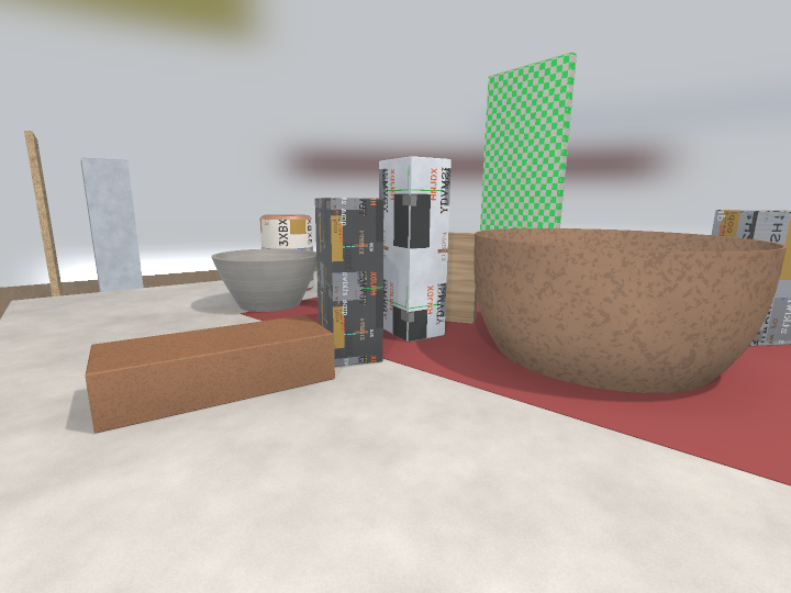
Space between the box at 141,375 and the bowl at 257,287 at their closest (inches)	5.4
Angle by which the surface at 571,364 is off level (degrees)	64
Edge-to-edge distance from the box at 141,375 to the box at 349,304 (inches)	0.3
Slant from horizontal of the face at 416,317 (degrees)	90
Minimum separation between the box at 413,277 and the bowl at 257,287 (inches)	4.2
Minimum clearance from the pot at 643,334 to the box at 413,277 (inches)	1.0
